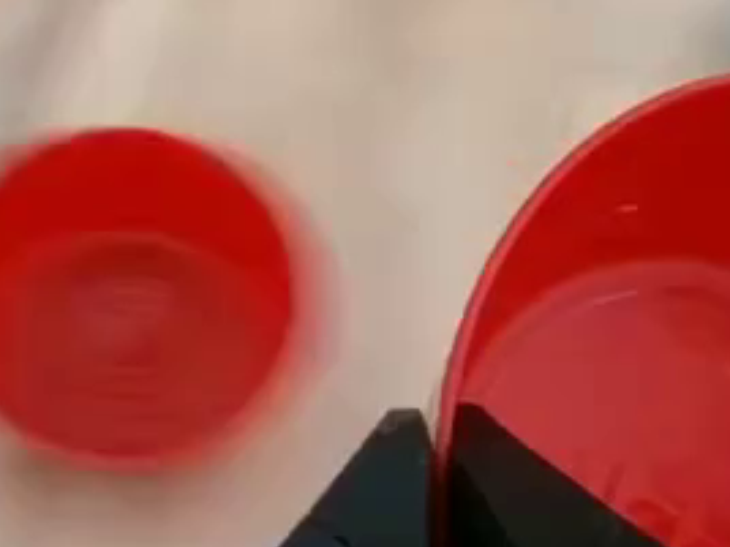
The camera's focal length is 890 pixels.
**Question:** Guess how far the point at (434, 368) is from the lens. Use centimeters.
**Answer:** The camera is 32.4cm from the point at (434, 368).

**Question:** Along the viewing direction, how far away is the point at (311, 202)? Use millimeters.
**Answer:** It's roughly 350mm from the lens.

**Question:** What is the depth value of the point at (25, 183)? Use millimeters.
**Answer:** Maybe 283mm.

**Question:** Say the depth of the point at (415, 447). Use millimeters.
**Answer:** The depth is 92mm.

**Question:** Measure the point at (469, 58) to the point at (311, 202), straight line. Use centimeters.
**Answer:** approx 12.0cm

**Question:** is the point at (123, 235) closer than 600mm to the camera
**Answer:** Yep.

